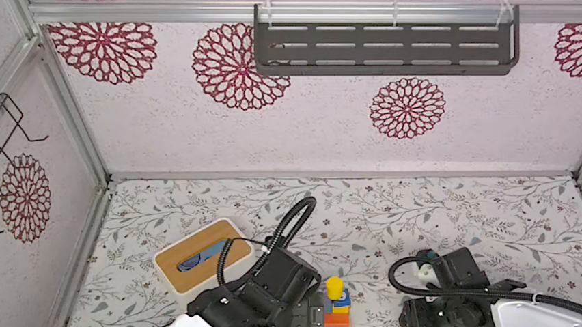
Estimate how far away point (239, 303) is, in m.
0.580
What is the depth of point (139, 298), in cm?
102.2
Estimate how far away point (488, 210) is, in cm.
117.9
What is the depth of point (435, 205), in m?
1.182
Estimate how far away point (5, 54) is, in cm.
91.1
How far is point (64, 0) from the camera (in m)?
0.936
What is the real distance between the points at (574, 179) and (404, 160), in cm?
42.5
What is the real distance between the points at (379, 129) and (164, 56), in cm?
50.0
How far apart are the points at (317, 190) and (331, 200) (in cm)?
4.7
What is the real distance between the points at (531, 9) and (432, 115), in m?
0.305
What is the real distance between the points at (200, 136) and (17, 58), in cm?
39.9
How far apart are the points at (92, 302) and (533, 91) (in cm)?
103.1
